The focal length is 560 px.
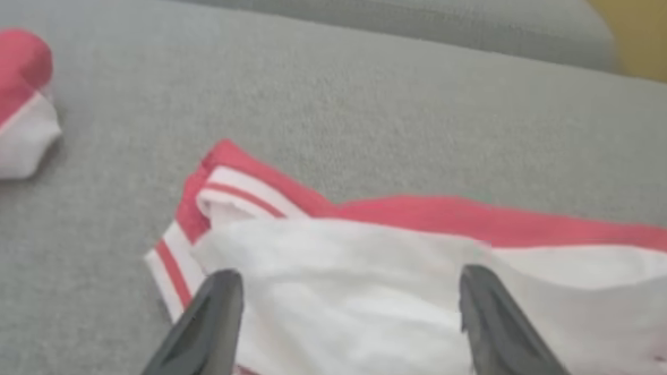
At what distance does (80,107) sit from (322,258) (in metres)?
0.154

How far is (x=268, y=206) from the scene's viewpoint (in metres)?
0.171

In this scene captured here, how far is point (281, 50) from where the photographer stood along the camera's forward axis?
0.326m

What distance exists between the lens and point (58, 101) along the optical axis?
0.237m

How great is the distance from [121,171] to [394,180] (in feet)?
0.357

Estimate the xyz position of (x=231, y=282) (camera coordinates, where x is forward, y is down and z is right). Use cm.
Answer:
(9.9, 1.7, -1.8)

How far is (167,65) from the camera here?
0.922 ft

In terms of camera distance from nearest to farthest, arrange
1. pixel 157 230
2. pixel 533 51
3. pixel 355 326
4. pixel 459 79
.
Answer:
pixel 355 326 → pixel 157 230 → pixel 459 79 → pixel 533 51

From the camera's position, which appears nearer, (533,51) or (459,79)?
(459,79)

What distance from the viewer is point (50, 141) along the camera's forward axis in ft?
0.673

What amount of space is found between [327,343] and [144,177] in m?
0.113

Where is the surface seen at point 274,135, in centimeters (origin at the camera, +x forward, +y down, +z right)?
(24.7, -2.2, -2.6)

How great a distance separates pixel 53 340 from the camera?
151 mm

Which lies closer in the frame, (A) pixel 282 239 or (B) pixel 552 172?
(A) pixel 282 239

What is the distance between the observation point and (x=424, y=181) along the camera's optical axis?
0.788ft

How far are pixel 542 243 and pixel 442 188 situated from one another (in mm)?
55

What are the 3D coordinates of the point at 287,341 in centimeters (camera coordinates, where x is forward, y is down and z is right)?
(13.3, 3.8, -1.1)

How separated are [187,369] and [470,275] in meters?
0.051

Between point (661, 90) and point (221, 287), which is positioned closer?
point (221, 287)

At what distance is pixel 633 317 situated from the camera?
0.448 feet

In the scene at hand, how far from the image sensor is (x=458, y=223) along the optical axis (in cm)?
19.8

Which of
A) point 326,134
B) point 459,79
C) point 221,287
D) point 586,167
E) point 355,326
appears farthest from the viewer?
point 459,79

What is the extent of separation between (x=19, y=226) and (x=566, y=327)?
169 mm
